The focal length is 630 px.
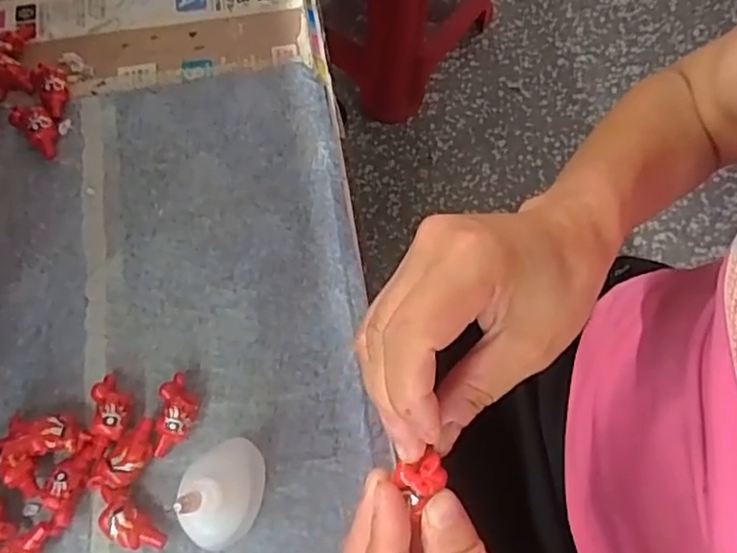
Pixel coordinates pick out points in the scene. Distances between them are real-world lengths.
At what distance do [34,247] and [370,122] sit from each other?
2.883 feet

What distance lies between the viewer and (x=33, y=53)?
38.0 cm

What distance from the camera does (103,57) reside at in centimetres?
38.0

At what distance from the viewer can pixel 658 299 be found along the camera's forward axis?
1.418 feet

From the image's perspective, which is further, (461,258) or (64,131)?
(64,131)

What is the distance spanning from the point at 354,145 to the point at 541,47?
1.431 ft

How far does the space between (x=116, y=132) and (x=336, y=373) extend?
0.639 ft

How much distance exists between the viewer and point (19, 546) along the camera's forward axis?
0.289m

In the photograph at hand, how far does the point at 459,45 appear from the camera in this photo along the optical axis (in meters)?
1.205

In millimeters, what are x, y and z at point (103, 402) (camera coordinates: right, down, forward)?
(-130, 61, 309)

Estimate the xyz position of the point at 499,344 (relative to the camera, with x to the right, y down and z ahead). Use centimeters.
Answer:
(5.2, 2.7, 25.5)

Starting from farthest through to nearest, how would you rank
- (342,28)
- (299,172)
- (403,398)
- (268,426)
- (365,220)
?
(342,28)
(365,220)
(299,172)
(268,426)
(403,398)

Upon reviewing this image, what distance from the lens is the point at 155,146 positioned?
364 mm

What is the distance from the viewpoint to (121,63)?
1.243 ft

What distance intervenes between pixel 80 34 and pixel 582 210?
324mm

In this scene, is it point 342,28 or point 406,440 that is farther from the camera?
point 342,28

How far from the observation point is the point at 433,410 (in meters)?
0.225

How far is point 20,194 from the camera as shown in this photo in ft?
1.158

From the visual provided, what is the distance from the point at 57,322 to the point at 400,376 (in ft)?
0.679

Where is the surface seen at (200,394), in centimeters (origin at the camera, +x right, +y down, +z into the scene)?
(-8.6, 6.0, 32.3)

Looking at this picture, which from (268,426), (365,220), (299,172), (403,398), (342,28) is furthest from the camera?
(342,28)

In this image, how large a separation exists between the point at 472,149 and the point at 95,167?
0.896m

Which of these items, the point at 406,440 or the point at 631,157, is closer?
the point at 406,440
